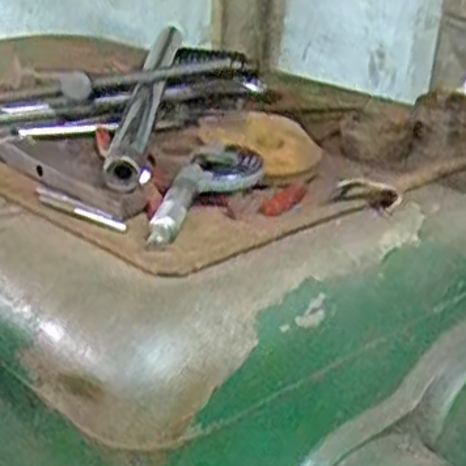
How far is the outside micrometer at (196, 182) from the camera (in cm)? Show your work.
Opposite edges: (146, 239), (262, 159)
True span ≈ 9.0 cm
Span in the image = √((262 − 146)² + (239 − 159)²) = 141 px
Focal length ≈ 830 px
Depth = focal length × true span ÷ span in the image = 830 × 9.0 ÷ 141 = 53.0 cm
